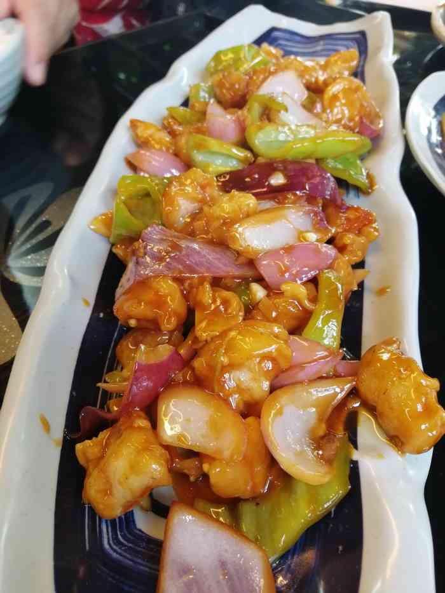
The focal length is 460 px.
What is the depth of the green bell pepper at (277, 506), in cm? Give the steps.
Edges: (196, 508), (348, 443)
True size ≈ 8.2 cm
Size in pixels = √((348 − 196)² + (508 − 443)²) = 165 px
Depth = focal length × true size ÷ size in pixels = 460 × 8.2 ÷ 165 = 22.9 cm
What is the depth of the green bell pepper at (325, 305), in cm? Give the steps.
Edges: (334, 271), (314, 341)
True size ≈ 4.3 cm
Size in pixels = √((334 − 314)² + (341 − 271)²) = 73 px
Depth = focal length × true size ÷ size in pixels = 460 × 4.3 ÷ 73 = 27.1 cm
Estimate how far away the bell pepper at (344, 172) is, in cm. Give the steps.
Edges: (319, 160), (372, 189)
True size ≈ 4.3 cm
Size in pixels = √((372 − 319)² + (189 − 160)²) = 60 px
Depth = focal length × true size ÷ size in pixels = 460 × 4.3 ÷ 60 = 33.0 cm
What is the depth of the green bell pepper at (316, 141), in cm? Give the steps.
Edges: (246, 140), (370, 143)
True size ≈ 8.7 cm
Size in pixels = √((370 − 246)² + (143 − 140)²) = 124 px
Depth = focal length × true size ÷ size in pixels = 460 × 8.7 ÷ 124 = 32.3 cm
